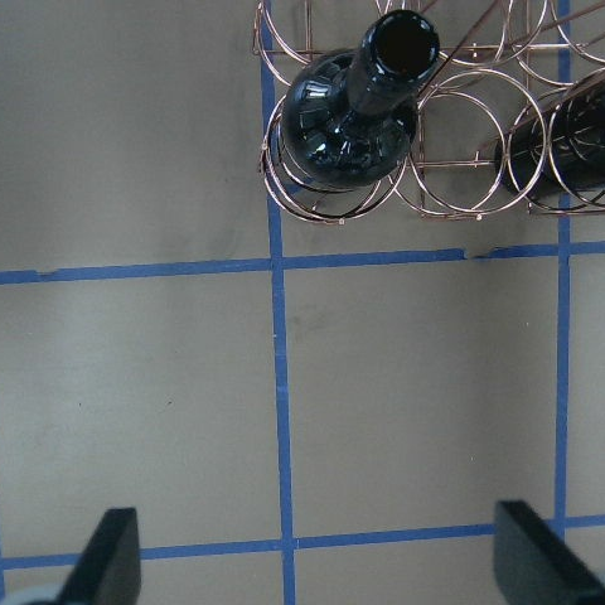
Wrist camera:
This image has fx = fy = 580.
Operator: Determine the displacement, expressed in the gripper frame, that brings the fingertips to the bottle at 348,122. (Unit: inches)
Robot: right: 1.0 in / up: 5.2 in / forward: 5.1 in
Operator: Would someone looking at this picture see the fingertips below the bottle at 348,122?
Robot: yes
